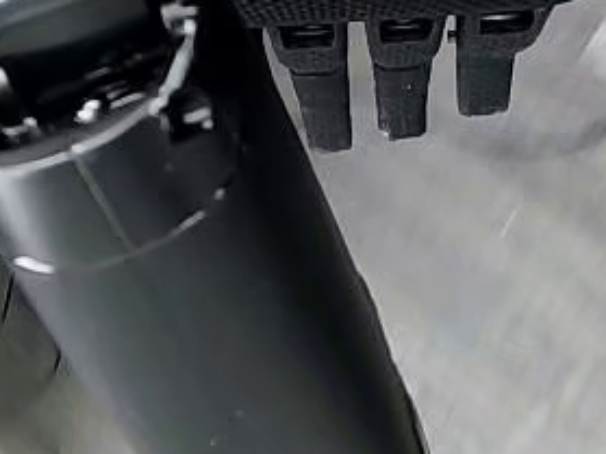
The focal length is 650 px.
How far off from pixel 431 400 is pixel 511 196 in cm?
24.1

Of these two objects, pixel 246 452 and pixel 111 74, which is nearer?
pixel 111 74

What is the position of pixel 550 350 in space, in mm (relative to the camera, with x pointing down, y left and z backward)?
(119, -238, -632)

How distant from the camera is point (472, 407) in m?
0.69

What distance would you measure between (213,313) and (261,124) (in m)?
0.02

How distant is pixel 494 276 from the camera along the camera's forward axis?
25.56 inches

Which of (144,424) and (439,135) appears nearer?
(144,424)

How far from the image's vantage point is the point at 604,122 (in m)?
0.57

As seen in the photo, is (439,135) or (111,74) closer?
(111,74)

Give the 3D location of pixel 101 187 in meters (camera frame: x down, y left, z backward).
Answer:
(-0.004, 0.021, -0.067)

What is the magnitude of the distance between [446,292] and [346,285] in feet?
1.99

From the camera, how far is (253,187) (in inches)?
3.00

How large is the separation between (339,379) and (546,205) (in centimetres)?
56.4

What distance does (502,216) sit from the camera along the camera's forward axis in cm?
63.4

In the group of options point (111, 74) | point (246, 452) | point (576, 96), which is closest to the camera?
point (111, 74)

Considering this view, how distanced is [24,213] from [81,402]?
108.9 cm

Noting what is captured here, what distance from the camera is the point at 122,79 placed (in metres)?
0.07

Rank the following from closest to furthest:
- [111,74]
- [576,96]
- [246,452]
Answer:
[111,74], [246,452], [576,96]

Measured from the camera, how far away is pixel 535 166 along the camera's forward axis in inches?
23.99

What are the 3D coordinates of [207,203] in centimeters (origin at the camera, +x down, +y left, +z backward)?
(-0.3, 1.1, -7.2)

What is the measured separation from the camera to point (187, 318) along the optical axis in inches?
3.11

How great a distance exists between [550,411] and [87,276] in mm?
650

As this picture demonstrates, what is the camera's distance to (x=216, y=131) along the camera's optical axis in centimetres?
7.0
